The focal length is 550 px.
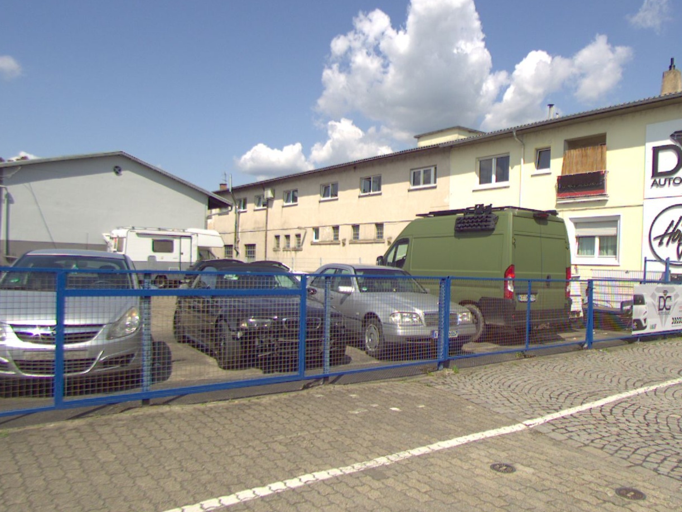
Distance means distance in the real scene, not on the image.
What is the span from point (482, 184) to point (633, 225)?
7422mm

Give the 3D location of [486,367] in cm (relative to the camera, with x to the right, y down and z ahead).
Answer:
(214, 157, 793)

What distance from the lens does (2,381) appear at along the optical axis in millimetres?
5549

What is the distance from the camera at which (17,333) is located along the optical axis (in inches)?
213

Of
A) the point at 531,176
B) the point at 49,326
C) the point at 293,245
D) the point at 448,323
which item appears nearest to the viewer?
the point at 49,326

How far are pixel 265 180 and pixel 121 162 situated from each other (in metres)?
10.2

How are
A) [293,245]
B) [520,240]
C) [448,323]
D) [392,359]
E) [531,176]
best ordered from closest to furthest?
[448,323] < [392,359] < [520,240] < [531,176] < [293,245]

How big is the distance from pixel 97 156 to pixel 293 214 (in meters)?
12.2

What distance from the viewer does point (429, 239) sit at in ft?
38.6

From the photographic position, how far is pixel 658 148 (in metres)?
18.4

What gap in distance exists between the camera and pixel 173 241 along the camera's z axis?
27382 mm

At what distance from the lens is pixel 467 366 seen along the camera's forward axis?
7849 mm

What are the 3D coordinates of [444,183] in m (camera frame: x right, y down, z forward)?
(5.07, -3.41, 26.83)

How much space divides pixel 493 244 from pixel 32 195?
2779cm

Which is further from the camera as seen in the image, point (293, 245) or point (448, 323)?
point (293, 245)

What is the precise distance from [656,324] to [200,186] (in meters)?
29.0

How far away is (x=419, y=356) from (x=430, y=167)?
2015 cm

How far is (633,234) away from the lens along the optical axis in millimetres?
19098

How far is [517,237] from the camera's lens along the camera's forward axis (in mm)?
9986

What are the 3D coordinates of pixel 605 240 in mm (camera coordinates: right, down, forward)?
(10138, -569, 20481)

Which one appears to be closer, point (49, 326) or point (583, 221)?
point (49, 326)

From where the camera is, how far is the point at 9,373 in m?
5.48

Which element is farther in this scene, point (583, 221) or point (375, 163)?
point (375, 163)
